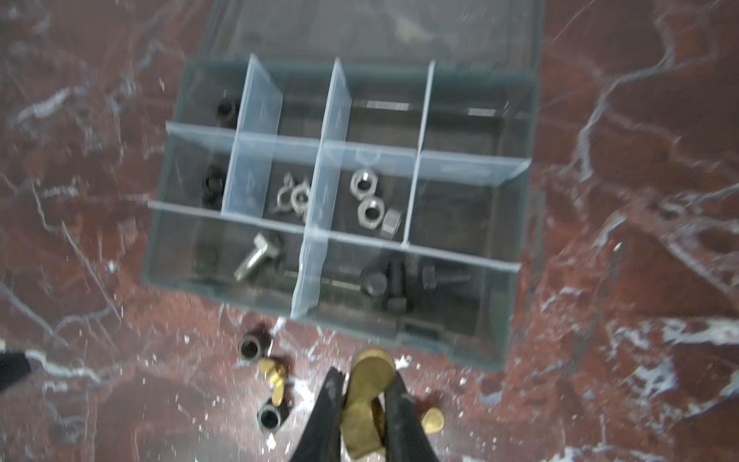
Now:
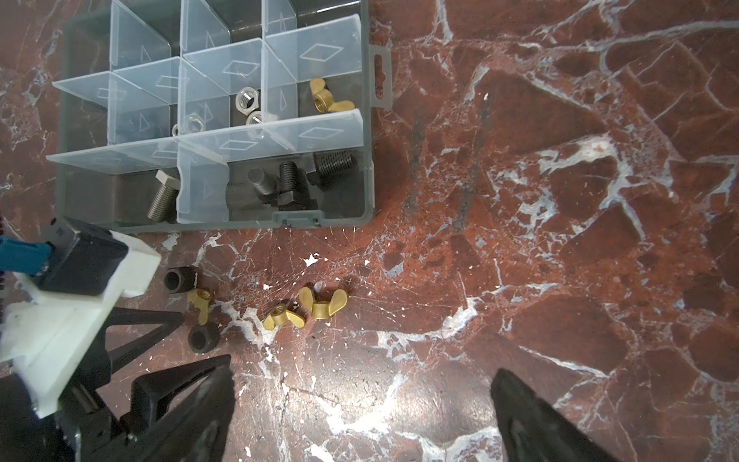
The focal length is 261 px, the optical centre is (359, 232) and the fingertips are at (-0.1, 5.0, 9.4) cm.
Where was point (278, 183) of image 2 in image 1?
[386, 284]
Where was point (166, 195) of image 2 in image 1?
[259, 260]
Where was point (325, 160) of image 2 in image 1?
[444, 276]
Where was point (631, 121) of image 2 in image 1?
out of view
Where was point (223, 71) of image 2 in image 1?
[353, 159]
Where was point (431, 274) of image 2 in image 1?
[530, 412]
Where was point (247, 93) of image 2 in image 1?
[365, 175]
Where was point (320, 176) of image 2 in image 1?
[435, 289]
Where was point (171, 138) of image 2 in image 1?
[297, 227]
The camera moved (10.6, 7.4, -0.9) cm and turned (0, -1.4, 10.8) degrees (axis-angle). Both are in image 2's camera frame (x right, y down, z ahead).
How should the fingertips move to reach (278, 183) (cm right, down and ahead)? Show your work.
Match in image 1: (386, 284)
Lens distortion: small
Corrected for the turn = (386, 284) rotated by (0, 1.4, -10.8) degrees = (402, 278)
Shift in x = 402 - 278 = 124 px
Pixels from centre = 402 - 359 = 43 px
Depth = (focal length * move right - pixels from centre * move ahead) / shift = (261 * 10.6 - 43 * (-0.9)) / 124 = (2766.6 - (-38.7)) / 124 = 2805.3 / 124 = 22.6 cm
Right of the camera ~ -7.1 cm
Down from the camera ~ -4.0 cm
Offset = (right, down, depth) - fingertips = (-7.1, -4.0, 22.6) - (-0.1, 5.0, 9.4) = (-7.0, -9.0, 13.2) cm
Would closing now pinch that exact spot? no
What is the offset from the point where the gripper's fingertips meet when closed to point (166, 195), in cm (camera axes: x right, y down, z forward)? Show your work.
Match in image 1: (259, 260)
Lens distortion: small
Corrected for the turn = (259, 260) rotated by (0, 1.4, -10.8) degrees = (273, 277)
Shift in x = 273 - 166 = 107 px
Pixels from centre = 273 - 359 = -86 px
Depth = (focal length * move right - pixels from centre * move ahead) / shift = (261 * 10.6 - (-86) * (-0.9)) / 107 = (2766.6 - 77.4) / 107 = 2689.2 / 107 = 25.1 cm
Right of the camera ~ -18.6 cm
Down from the camera ~ -3.4 cm
Offset = (right, down, depth) - fingertips = (-18.6, -3.4, 25.1) - (-0.1, 5.0, 9.4) = (-18.5, -8.4, 15.7) cm
Would closing now pinch that exact spot? no
